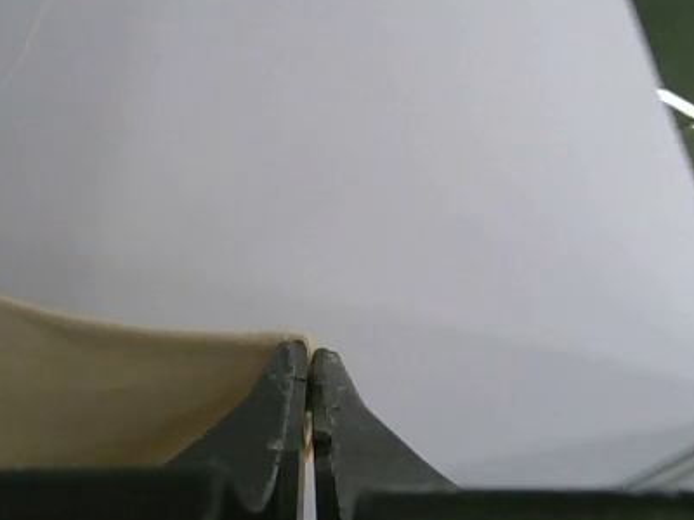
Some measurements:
shallower of pixel (526, 378) and pixel (238, 153): pixel (238, 153)
pixel (689, 406) camera range: 38.1 inches
pixel (493, 163) depth (from camera): 28.7 inches
true distance pixel (556, 203) to pixel (526, 378): 10.2 inches
pixel (141, 162) depth estimate: 26.7 inches
depth reading for pixel (181, 13): 24.0 inches
